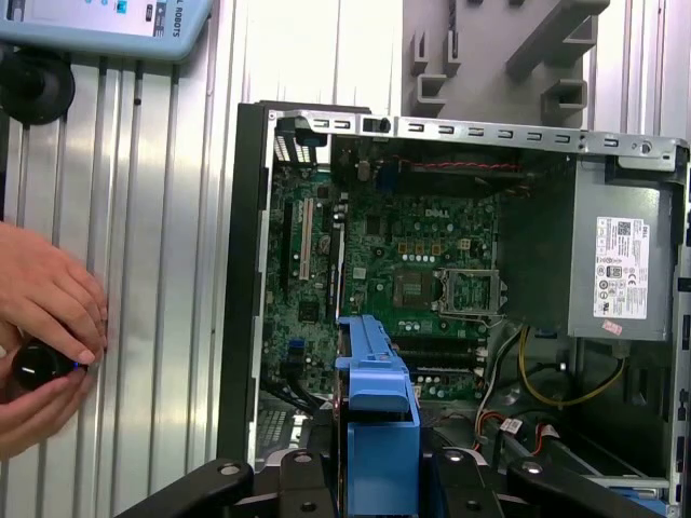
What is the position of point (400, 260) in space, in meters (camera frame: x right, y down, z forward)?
(0.062, -0.004, 0.464)

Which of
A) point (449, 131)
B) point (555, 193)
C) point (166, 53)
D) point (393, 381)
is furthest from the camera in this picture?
point (166, 53)

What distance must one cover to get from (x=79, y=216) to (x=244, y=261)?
0.933 ft

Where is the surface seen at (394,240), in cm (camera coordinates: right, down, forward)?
(5.6, -2.6, 46.5)

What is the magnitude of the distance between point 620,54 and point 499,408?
434 millimetres

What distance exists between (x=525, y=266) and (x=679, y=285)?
0.392 ft

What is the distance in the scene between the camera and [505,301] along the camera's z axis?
440mm

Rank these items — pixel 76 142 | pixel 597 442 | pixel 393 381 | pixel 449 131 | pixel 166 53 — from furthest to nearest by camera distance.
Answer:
pixel 76 142, pixel 166 53, pixel 597 442, pixel 449 131, pixel 393 381

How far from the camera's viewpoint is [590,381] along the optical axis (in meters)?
0.45

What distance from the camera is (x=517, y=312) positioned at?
0.42 m

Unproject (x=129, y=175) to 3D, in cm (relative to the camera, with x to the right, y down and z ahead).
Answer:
(-23.8, -9.9, 47.5)

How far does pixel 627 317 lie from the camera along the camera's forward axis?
0.33m

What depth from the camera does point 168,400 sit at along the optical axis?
0.47 metres

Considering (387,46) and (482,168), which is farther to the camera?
(387,46)

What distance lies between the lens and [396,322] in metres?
0.46

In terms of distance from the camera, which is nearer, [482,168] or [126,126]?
[482,168]

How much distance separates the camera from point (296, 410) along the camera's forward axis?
45.8 cm

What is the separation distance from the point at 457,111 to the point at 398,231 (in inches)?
6.05

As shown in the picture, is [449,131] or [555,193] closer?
[449,131]

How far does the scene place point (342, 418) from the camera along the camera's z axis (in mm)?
132

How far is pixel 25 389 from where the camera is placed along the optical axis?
41.0 cm

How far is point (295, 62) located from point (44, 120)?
28.5 centimetres

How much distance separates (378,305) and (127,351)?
281 mm
